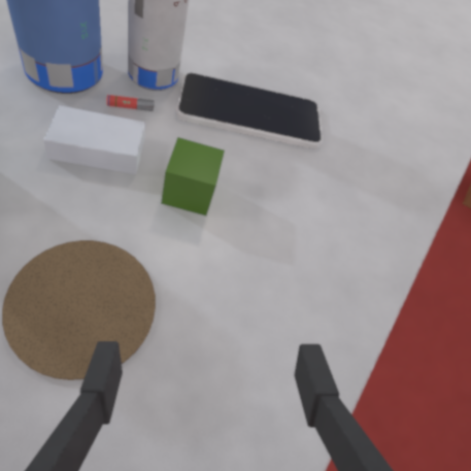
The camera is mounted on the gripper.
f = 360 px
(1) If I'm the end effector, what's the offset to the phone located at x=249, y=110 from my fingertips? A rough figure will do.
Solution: Your fingertips get to the phone located at x=249, y=110 if you move the hand 4 centimetres to the right, 6 centimetres up and 27 centimetres forward.
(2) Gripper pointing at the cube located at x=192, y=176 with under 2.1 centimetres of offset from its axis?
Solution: Nope.
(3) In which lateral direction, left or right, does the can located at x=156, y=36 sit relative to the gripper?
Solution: Relative to the end effector, the can located at x=156, y=36 falls on the left.
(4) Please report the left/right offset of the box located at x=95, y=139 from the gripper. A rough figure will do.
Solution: To be in line with the box located at x=95, y=139, the fingertips should slide 9 centimetres to the left.
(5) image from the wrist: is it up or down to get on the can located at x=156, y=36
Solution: To line up on the can located at x=156, y=36, the camera view shows the gripper should go up.
